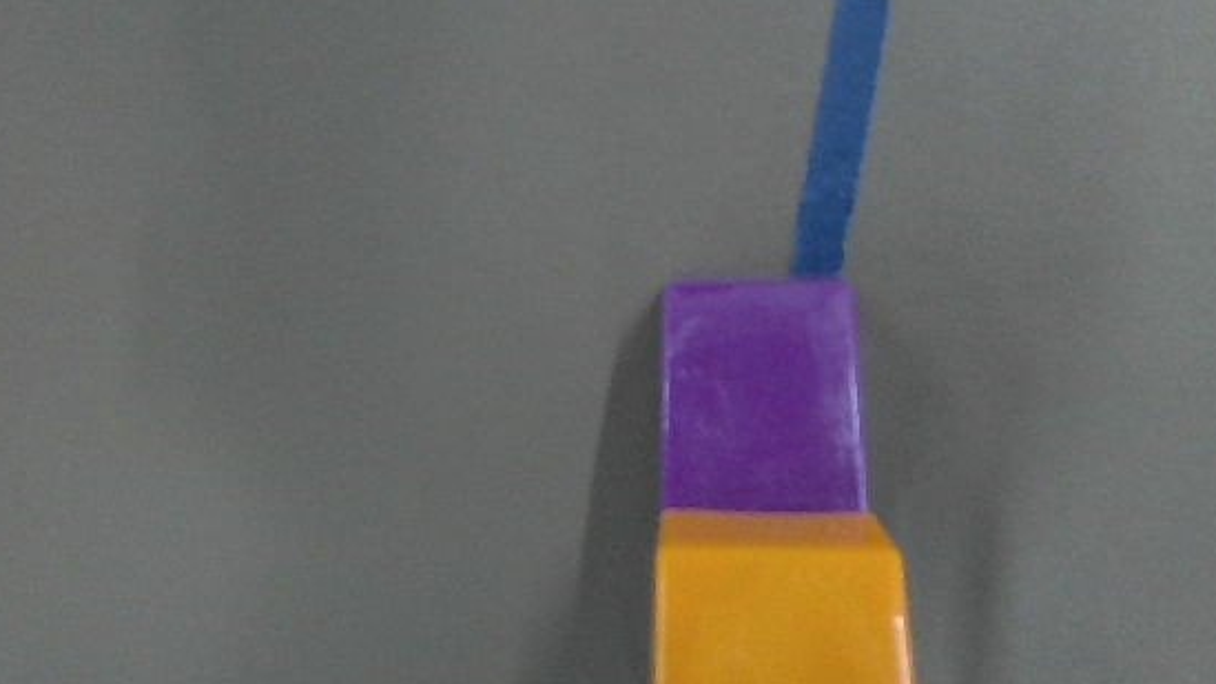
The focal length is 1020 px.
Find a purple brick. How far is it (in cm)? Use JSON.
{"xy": [765, 392], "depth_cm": 16.6}
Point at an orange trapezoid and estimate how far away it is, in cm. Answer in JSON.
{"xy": [776, 629], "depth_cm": 12.5}
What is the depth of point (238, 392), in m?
0.188
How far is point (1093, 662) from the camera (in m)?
0.184
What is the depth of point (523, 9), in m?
0.189
